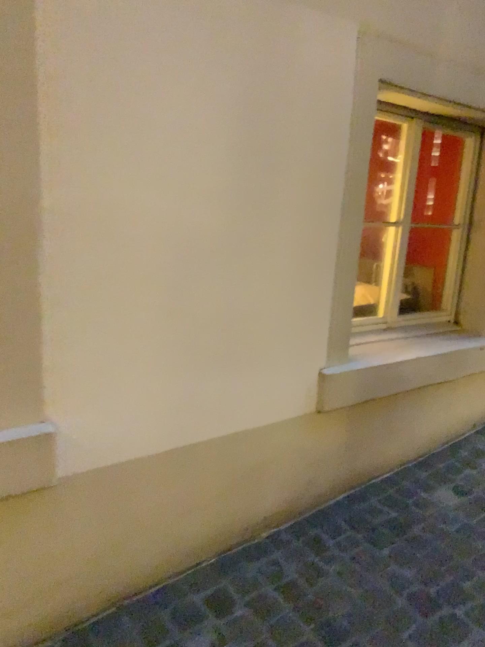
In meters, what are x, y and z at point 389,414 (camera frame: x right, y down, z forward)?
(0.63, 0.42, 2.30)

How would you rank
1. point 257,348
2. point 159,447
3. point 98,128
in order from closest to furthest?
point 98,128 < point 159,447 < point 257,348

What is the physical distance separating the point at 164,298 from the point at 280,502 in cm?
95

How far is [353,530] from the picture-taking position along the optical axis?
199 cm

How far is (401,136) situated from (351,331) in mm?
878

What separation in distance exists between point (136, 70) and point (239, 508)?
1.42 metres

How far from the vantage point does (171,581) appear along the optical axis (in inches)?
68.7

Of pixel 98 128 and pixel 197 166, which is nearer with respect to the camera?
pixel 98 128

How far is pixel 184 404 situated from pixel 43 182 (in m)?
0.76

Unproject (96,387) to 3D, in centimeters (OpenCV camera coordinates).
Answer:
(-40, 19, 147)

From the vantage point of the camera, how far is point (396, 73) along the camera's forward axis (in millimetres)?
1953

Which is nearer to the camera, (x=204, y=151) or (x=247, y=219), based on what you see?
(x=204, y=151)

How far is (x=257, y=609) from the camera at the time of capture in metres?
1.63

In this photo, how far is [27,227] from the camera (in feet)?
4.23

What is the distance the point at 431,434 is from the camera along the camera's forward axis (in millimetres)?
2518

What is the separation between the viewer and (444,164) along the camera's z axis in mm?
2875

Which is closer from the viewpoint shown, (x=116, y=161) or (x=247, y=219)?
(x=116, y=161)

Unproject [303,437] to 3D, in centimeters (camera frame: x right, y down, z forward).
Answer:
(23, 45, 201)

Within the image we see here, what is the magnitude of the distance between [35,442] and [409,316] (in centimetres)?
198

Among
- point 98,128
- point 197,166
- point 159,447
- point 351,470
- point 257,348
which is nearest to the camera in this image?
point 98,128

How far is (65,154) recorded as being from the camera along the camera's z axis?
130 centimetres

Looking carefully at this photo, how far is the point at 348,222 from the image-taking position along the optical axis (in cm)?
194

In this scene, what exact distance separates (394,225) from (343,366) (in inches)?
31.5
